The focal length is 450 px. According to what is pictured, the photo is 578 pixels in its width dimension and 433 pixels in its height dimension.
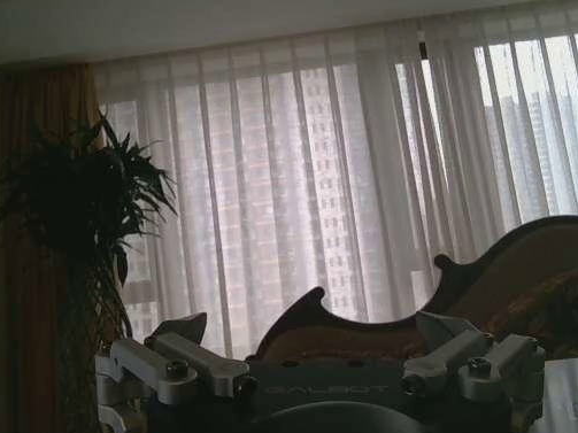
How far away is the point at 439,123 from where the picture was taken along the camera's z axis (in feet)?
8.637

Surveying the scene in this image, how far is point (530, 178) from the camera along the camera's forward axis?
101.27 inches

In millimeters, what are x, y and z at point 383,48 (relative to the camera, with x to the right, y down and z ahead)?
(558, -996, 2675)

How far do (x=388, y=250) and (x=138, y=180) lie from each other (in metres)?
1.390

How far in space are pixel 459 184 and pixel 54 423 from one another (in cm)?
255.4

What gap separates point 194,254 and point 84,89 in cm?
114.2

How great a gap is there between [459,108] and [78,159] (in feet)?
6.759

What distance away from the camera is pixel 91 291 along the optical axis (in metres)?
1.895

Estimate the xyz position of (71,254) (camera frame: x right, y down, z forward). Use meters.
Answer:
(-0.895, 0.156, 1.856)

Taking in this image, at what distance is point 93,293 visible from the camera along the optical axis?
1.901m

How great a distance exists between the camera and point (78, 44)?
92.51 inches

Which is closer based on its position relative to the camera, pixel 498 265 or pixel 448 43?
pixel 498 265

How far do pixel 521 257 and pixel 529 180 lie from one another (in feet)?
2.827

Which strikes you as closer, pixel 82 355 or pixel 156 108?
pixel 82 355

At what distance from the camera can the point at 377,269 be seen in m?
2.544

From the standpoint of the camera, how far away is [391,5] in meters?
2.356

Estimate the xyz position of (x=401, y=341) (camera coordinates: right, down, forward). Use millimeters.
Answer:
(450, 501, 1807)

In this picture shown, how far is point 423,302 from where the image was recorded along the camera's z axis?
2.506 m

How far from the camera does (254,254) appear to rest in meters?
2.580

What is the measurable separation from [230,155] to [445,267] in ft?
4.443

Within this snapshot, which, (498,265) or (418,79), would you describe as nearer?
(498,265)
